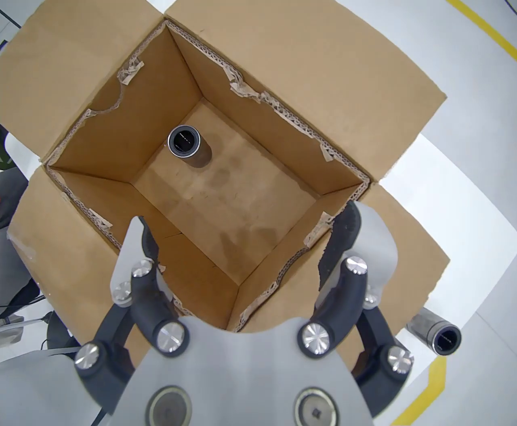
Question: The metal cylinder located at column 185, row 142: how wide? (Unit: centimeters) Answer in JSON.
Answer: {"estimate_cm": 4.7}

Question: How long is the metal cylinder located at column 185, row 142, measured along its longest visible side? (Unit: centimeters) Answer in JSON.
Answer: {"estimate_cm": 7.7}

Question: When you look at this picture and think about how far things are from the camera, which would you say is nearer, the cardboard box located at column 304, row 104 or the metal cylinder located at column 185, row 142? Answer in JSON.
Answer: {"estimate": "cardboard box"}

